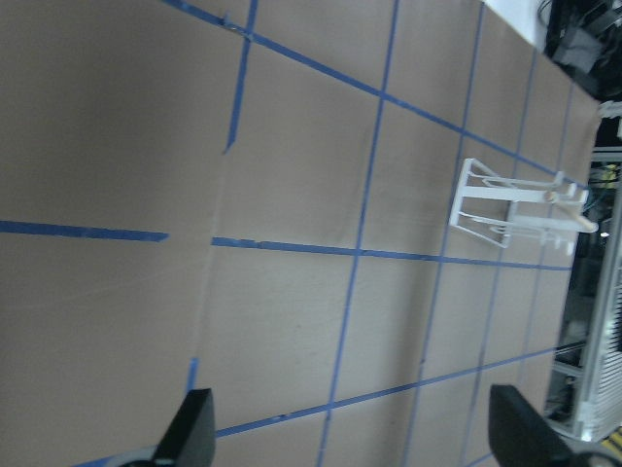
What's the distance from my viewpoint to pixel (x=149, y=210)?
It's 463mm away.
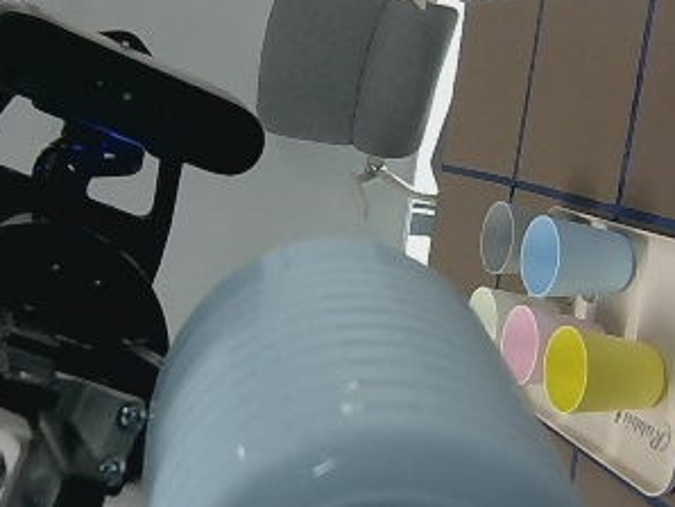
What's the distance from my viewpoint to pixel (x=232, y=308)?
It's 174mm away.
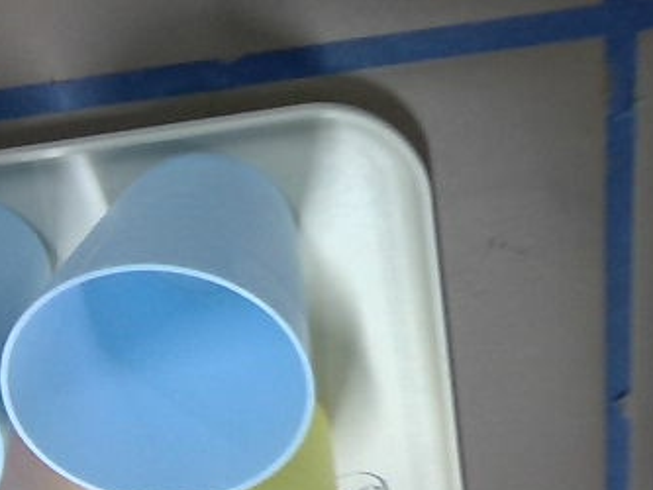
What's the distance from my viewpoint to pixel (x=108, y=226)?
It's 250mm away.
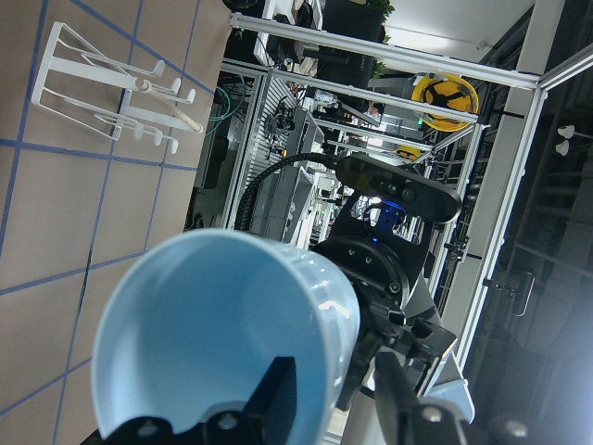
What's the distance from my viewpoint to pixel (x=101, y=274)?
It's 958mm away.
